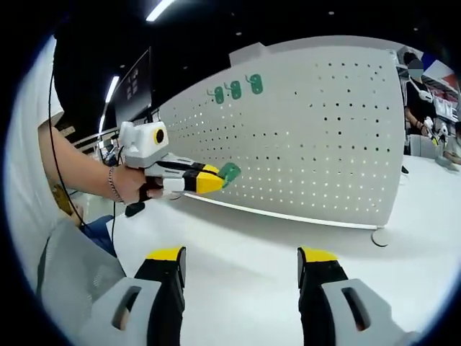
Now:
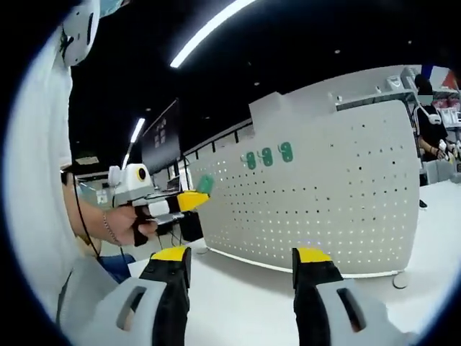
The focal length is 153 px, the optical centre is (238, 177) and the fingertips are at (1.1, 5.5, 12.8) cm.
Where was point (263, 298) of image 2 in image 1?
[236, 241]
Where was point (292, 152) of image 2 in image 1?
[262, 84]
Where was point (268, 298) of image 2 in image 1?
[241, 241]
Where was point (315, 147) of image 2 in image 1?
[291, 88]
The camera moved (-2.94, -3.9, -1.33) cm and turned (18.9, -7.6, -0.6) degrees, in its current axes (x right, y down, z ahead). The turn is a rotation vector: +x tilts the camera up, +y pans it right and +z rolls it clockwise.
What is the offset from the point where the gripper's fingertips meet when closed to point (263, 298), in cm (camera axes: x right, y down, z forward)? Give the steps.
Same point in image 1: (236, 241)
Lens distortion: too large to triangulate
Depth ≈ 26.6 cm
Right of the camera ≈ 5.6 cm
Down from the camera ≈ 27.7 cm
Offset = (right, down, depth) - fingertips = (5.6, 27.7, 26.6) - (1.1, 5.5, 12.8) = (4.5, 22.2, 13.8) cm
Would closing now pinch that exact spot? no
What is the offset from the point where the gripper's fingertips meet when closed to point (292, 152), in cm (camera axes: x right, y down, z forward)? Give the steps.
Same point in image 1: (262, 84)
Lens distortion: too large to triangulate
Depth ≈ 31.8 cm
Right of the camera ≈ 11.9 cm
Down from the camera ≈ -5.5 cm
Offset = (right, down, depth) - fingertips = (11.9, -5.5, 31.8) - (1.1, 5.5, 12.8) = (10.8, -11.0, 19.0) cm
Would closing now pinch that exact spot? no
